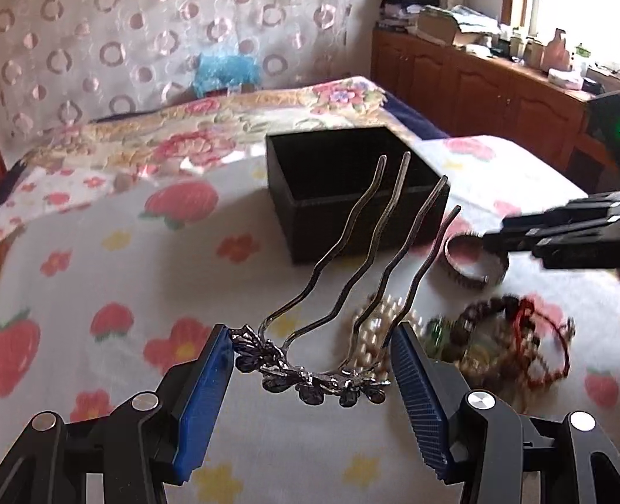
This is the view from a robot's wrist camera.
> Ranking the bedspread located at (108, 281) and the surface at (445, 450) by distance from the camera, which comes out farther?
The bedspread located at (108, 281)
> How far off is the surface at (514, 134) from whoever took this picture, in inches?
52.8 in
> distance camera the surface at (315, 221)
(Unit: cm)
25.1 cm
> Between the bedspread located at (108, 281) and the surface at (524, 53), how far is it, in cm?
199.2 cm
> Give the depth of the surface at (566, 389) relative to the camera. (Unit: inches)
7.3 in
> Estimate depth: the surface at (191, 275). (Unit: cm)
26.8 cm
